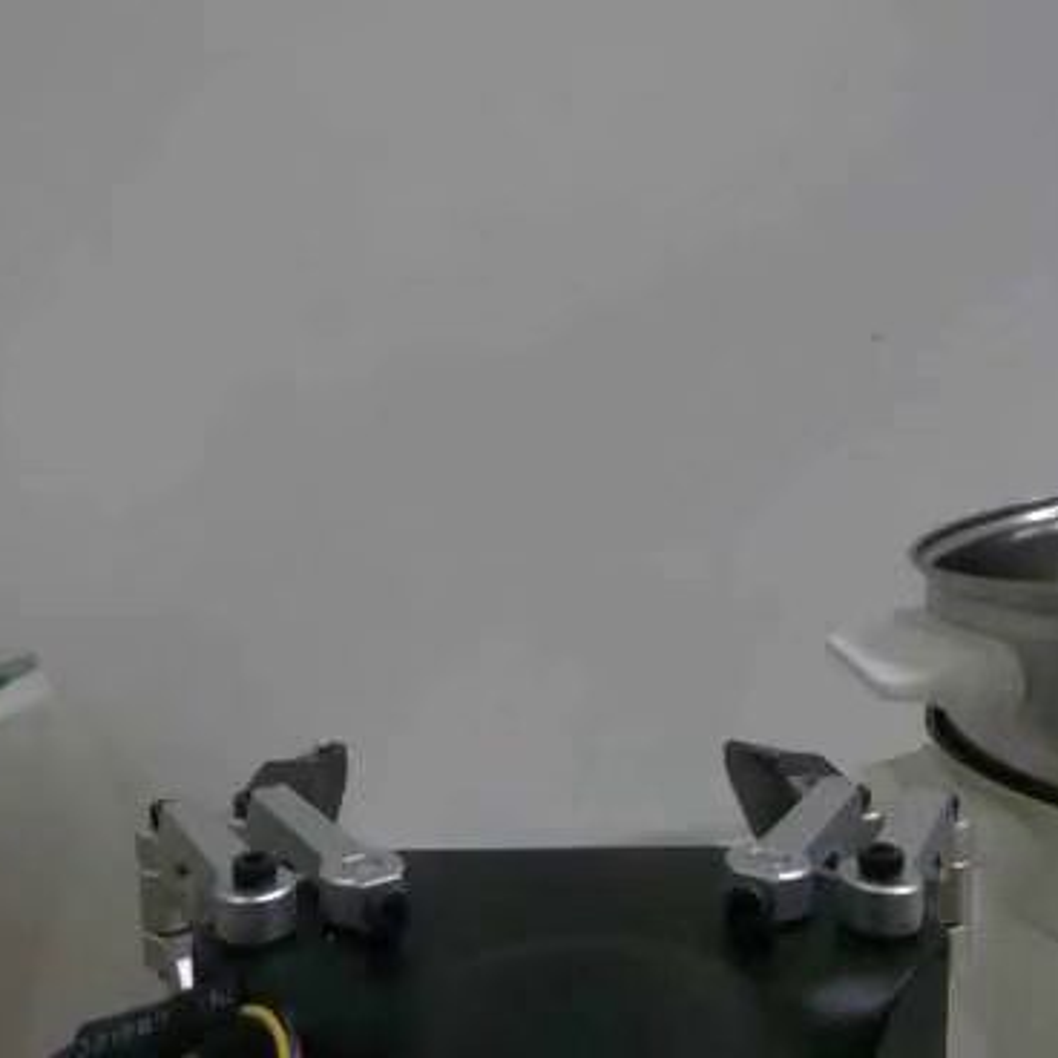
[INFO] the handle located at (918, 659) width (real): 2.5 inches
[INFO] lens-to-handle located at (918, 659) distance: 13.1 inches
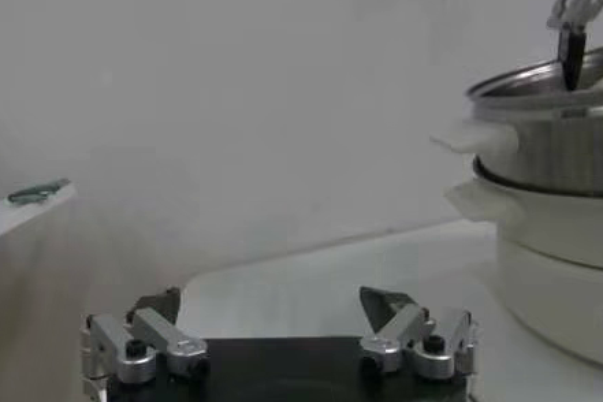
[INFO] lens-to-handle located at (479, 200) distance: 15.3 inches
